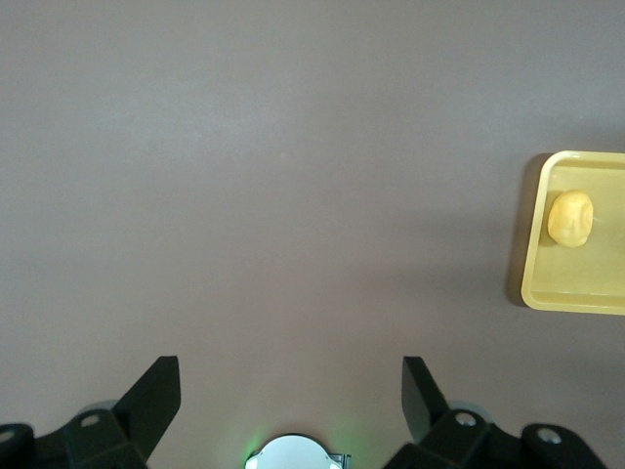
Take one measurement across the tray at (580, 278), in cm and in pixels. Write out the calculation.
True span ≈ 25.6 cm
Edges: (572, 311), (581, 152)
Span in pixels = √((581 - 572)² + (311 - 152)²) = 159 px
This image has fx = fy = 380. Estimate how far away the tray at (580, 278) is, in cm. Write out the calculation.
Distance from the camera = focal length · true span / span in pixels = 380 · 25.6 / 159 = 61.2 cm
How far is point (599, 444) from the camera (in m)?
0.673
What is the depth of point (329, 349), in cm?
67.1
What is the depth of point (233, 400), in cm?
69.9
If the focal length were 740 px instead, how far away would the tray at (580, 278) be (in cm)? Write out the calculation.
Distance from the camera = focal length · true span / span in pixels = 740 · 25.6 / 159 = 119.1 cm
